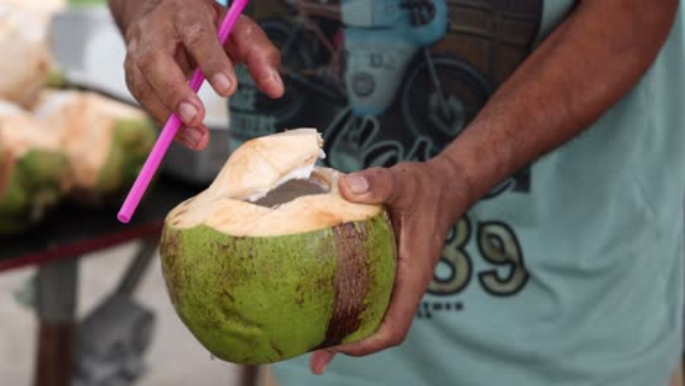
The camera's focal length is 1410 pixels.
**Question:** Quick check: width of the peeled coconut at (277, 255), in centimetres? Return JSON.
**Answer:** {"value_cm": 16.0}

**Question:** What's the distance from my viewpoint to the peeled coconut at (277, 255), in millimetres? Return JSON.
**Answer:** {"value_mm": 951}

